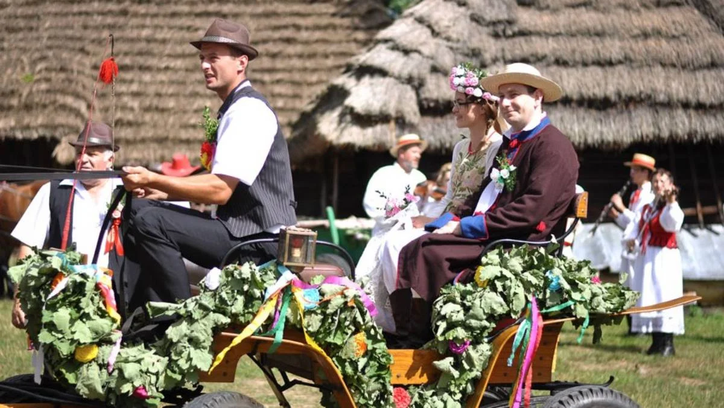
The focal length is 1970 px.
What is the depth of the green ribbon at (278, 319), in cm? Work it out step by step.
Edge pixels: (289, 285), (269, 352)
Physical size ≈ 30.4 cm
Size in the image = √((289 − 269)² + (352 − 285)²) = 70 px
Distance = focal length × physical size / size in the image = 1970 × 30.4 / 70 = 855.5 cm
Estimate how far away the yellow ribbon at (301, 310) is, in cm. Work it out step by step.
Edge pixels: (292, 282), (321, 356)
Physical size ≈ 34.6 cm
Size in the image = √((321 − 292)² + (356 − 282)²) = 79 px
Distance = focal length × physical size / size in the image = 1970 × 34.6 / 79 = 862.8 cm
